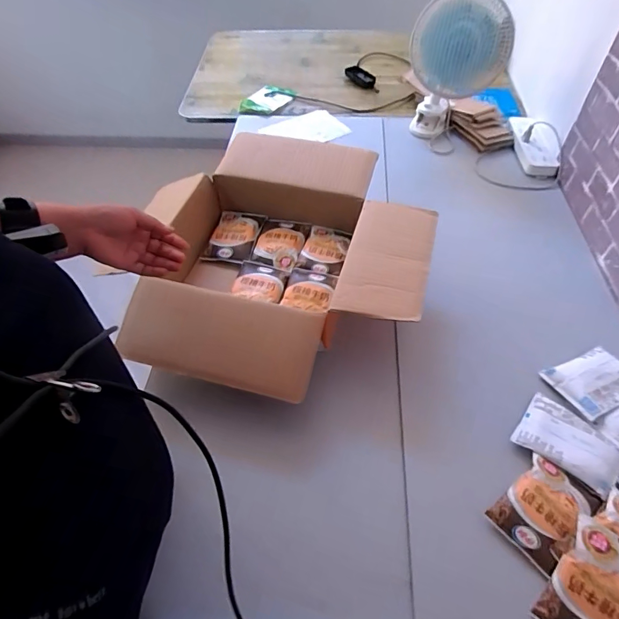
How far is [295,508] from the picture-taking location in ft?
1.812

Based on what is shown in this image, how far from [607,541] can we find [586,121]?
0.801 meters

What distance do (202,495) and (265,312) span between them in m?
0.256

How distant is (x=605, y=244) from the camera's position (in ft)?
2.659

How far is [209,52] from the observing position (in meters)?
1.484

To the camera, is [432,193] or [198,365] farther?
[432,193]

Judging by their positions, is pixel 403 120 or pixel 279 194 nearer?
pixel 279 194

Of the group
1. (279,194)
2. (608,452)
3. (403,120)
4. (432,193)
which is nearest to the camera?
(608,452)

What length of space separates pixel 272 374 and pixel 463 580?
345 mm

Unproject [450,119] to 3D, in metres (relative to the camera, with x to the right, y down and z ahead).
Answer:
(0.370, -0.500, 1.122)

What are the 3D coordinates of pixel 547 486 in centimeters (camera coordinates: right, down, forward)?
(30.3, 22.5, 54.2)

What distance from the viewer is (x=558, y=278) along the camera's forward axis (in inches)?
33.49

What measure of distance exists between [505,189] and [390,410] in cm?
64.5

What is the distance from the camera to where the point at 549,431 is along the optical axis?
0.596m

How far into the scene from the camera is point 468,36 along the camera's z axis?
3.215 ft

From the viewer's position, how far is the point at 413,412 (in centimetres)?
63.0

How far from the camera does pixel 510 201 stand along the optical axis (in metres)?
0.982

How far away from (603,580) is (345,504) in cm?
29.6

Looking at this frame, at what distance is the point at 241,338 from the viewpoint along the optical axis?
0.621 m

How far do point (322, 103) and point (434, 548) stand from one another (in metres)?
1.148

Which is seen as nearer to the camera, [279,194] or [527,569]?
[527,569]

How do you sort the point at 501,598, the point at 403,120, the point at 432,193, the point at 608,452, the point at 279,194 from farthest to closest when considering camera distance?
the point at 403,120 > the point at 432,193 > the point at 279,194 > the point at 608,452 > the point at 501,598

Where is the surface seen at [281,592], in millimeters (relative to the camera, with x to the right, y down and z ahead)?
(-31, 317, 477)
